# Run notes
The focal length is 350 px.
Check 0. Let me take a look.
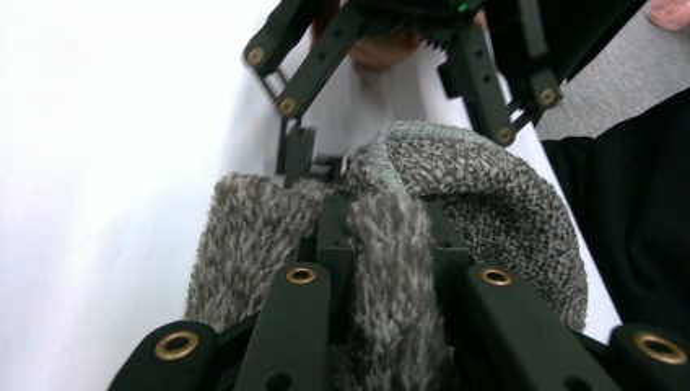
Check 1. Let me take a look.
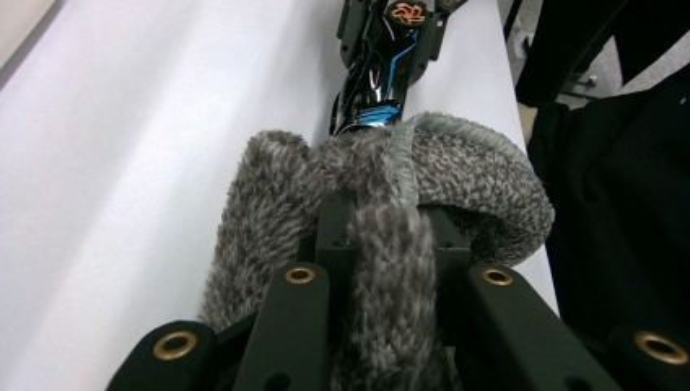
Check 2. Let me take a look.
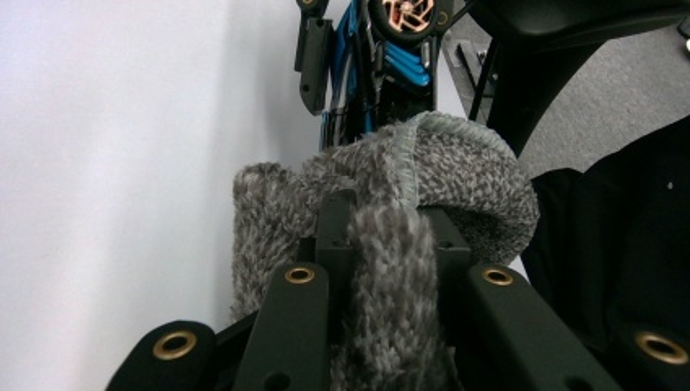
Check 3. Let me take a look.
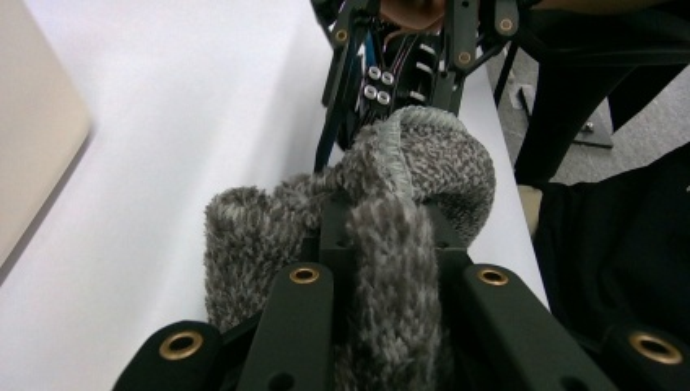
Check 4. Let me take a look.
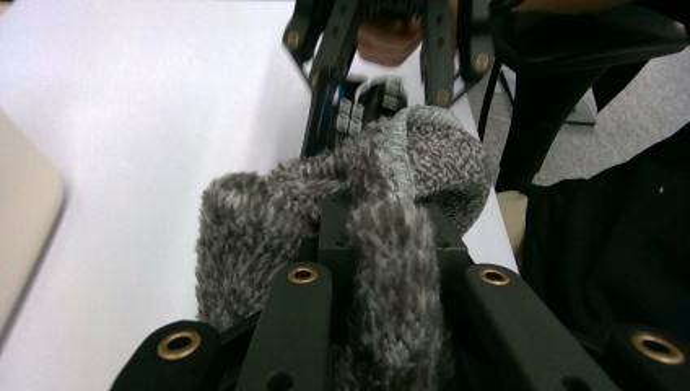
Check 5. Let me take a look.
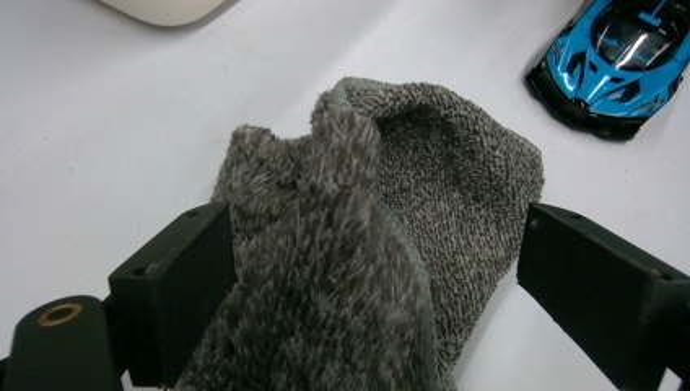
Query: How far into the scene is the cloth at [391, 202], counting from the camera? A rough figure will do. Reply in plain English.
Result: The cloth at [391, 202] lies at roughly 6 inches from the camera.
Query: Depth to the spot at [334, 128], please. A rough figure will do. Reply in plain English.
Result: In camera coordinates, the spot at [334, 128] has a depth of 4 inches.
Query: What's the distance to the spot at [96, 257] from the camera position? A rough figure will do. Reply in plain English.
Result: The camera sees the spot at [96, 257] at a depth of 6 inches.
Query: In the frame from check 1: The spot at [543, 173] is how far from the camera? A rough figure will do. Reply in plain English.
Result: The depth at the spot at [543, 173] is 12 inches.
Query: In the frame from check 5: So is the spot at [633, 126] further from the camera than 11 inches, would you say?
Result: no
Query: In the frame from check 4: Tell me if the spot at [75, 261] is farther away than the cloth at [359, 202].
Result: yes
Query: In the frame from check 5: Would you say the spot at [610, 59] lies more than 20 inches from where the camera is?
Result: no
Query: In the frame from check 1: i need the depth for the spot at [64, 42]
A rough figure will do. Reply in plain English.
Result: Looking through the camera, the spot at [64, 42] is about 9 inches away.
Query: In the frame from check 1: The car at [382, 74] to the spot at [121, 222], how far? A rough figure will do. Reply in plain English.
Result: Measured in 3D, the distance from the car at [382, 74] to the spot at [121, 222] is 6 inches.
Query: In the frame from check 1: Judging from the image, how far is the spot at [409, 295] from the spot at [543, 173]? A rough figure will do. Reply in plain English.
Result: The actual distance between the spot at [409, 295] and the spot at [543, 173] is close to 12 inches.
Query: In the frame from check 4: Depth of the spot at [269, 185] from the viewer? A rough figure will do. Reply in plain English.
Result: The spot at [269, 185] is at a depth of 4 inches.
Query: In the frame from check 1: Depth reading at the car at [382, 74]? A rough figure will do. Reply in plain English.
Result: The camera sees the car at [382, 74] at a depth of 7 inches.
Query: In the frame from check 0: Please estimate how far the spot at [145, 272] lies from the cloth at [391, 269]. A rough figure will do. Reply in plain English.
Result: The distance from the spot at [145, 272] to the cloth at [391, 269] is 5 inches.
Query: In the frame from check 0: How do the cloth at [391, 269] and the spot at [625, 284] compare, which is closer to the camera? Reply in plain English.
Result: Of the cloth at [391, 269] and the spot at [625, 284], the one in front from the camera's view is the cloth at [391, 269].
